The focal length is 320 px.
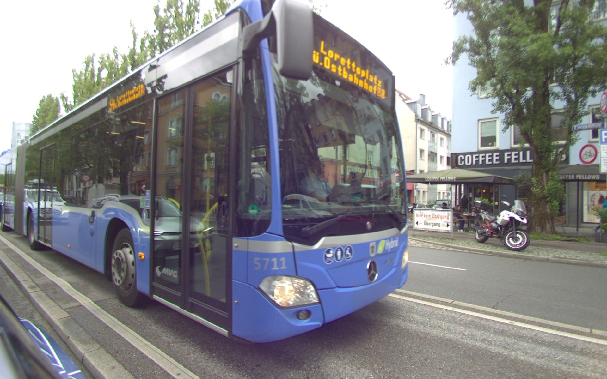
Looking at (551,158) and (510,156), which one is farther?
(510,156)

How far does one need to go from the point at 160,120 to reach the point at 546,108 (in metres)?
13.5

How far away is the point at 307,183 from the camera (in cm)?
466

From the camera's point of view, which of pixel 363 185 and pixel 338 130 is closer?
pixel 338 130

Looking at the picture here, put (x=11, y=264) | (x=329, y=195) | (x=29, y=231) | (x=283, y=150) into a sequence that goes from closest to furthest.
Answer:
(x=329, y=195) → (x=283, y=150) → (x=11, y=264) → (x=29, y=231)

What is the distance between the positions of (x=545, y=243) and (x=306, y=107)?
1125cm

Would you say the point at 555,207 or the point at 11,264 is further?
the point at 555,207

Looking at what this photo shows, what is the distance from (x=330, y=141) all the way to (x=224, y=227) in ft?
7.07

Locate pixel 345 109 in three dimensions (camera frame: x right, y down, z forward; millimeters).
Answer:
(547, -893, 3676)

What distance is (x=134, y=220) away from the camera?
3496 mm

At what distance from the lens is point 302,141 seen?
5078 millimetres

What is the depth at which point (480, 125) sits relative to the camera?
766 inches

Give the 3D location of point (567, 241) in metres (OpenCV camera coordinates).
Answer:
(9.39, 1.79, 11.05)

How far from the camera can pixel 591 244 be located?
10.7m

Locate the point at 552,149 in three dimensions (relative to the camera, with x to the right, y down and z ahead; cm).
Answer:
(983, -148, 1224)

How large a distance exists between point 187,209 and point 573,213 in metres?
20.3

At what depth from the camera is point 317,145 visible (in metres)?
4.80

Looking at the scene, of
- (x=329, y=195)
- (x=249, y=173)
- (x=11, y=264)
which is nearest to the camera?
(x=249, y=173)

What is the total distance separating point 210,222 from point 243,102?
3.46 metres

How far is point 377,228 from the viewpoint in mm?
3771

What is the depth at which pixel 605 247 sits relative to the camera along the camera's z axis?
9930 mm

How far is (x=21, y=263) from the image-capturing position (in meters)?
6.34

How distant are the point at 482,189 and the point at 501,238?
12.5 m
